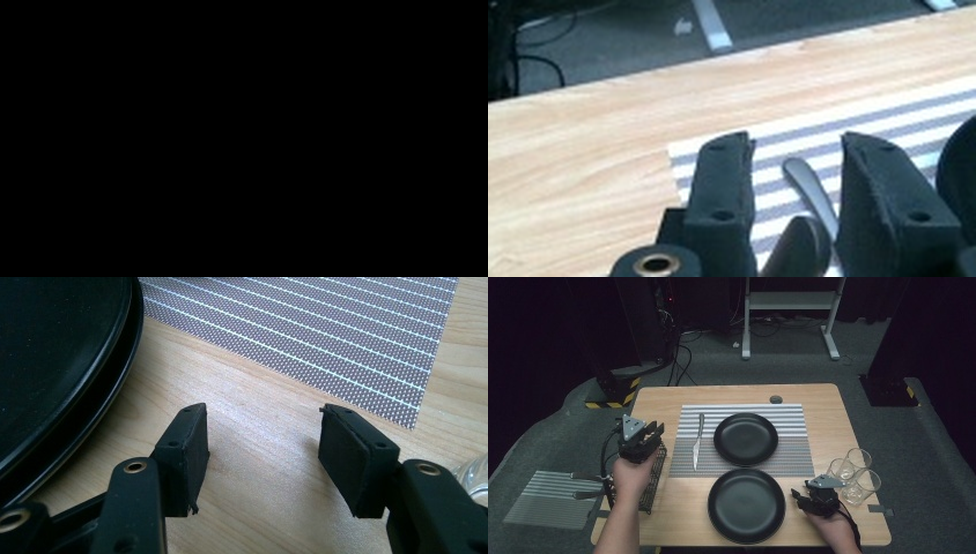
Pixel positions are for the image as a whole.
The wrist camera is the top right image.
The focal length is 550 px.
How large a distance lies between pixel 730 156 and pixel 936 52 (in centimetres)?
42.8

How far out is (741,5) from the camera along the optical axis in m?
1.830

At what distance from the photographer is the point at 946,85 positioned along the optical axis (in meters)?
0.443

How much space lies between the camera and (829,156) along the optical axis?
0.388 m

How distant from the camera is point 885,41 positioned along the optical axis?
0.496m

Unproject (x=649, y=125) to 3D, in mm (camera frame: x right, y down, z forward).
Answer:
(-63, -9, 428)

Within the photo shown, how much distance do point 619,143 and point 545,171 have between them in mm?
56

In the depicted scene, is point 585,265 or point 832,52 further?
point 832,52

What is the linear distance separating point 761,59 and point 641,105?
114mm

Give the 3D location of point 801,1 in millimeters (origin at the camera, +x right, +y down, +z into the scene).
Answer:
(233, -454, 1835)

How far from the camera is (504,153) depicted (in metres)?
0.414

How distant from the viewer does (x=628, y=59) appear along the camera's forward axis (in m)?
1.635

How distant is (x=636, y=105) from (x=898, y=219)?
38.6 centimetres

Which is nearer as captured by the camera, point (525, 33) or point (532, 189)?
point (532, 189)

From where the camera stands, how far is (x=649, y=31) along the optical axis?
1746 millimetres

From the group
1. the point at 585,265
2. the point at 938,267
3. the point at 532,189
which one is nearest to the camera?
the point at 938,267

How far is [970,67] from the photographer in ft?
1.507
